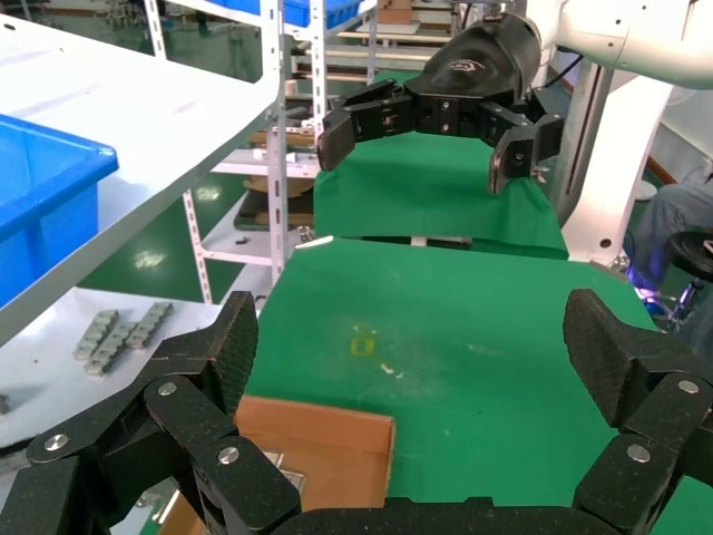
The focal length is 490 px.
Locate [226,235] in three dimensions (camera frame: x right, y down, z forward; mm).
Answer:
(-480, -117, 1823)

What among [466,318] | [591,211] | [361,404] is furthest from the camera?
[591,211]

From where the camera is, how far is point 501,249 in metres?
1.442

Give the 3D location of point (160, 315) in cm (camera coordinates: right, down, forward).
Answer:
(-34.8, 8.7, 87.6)

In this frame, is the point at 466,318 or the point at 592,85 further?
the point at 592,85

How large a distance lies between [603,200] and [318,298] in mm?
1495

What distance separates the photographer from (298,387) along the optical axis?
0.605 m

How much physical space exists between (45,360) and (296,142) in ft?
3.468

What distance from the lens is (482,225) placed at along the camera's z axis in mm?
1423

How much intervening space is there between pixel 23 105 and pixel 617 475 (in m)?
0.674

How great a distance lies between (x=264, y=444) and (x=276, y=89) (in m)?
0.499

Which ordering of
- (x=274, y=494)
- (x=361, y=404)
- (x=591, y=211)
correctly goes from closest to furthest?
(x=274, y=494), (x=361, y=404), (x=591, y=211)

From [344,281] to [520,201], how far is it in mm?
753

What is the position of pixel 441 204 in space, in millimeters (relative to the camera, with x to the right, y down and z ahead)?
(251, -184, 1415)

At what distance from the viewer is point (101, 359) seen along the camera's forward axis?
78.2 centimetres

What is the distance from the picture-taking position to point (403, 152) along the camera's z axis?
4.691 feet

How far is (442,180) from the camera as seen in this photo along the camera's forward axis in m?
1.381

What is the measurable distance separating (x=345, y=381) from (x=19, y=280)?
39.2 centimetres

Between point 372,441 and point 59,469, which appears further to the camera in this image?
point 372,441

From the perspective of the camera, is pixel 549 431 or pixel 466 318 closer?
pixel 549 431

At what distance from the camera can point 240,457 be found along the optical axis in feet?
0.285

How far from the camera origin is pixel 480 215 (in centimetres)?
141.3

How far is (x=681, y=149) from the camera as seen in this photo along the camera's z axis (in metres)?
3.144
